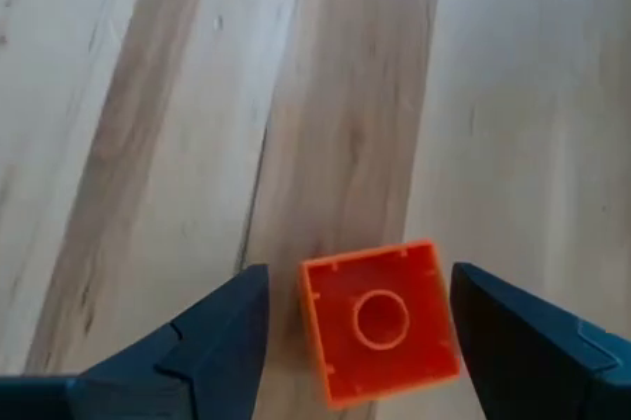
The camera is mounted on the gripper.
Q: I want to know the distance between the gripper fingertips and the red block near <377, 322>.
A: 1.0 cm
